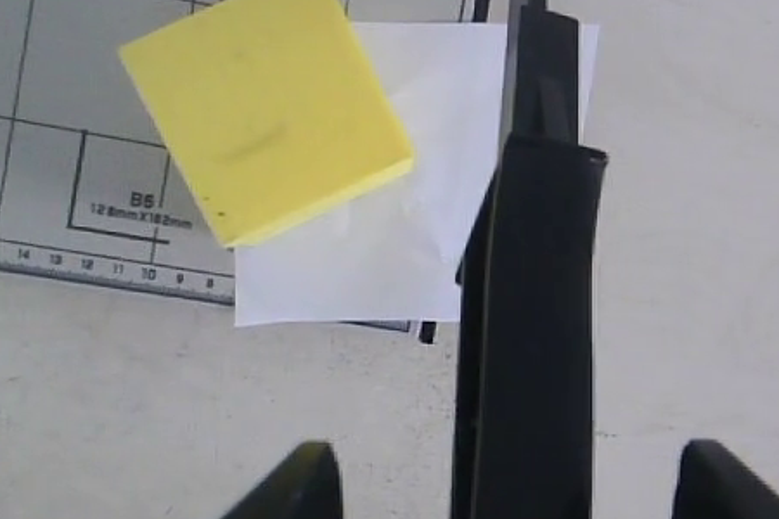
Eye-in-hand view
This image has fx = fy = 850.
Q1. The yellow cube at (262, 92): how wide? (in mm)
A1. about 59 mm

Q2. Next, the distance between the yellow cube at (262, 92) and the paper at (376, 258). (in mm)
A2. about 79 mm

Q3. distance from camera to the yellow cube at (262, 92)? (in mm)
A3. about 239 mm

